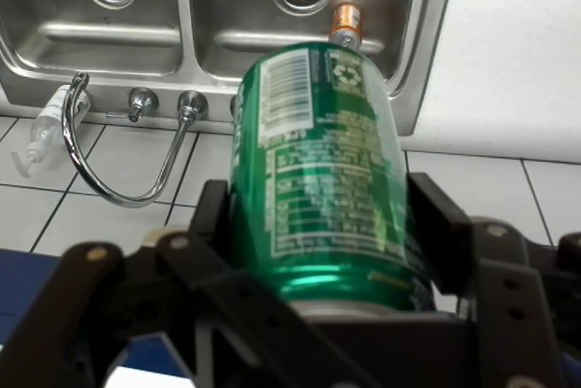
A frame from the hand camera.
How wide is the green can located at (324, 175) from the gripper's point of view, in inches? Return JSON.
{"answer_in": 2.0}
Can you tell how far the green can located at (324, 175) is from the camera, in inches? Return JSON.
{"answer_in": 5.3}
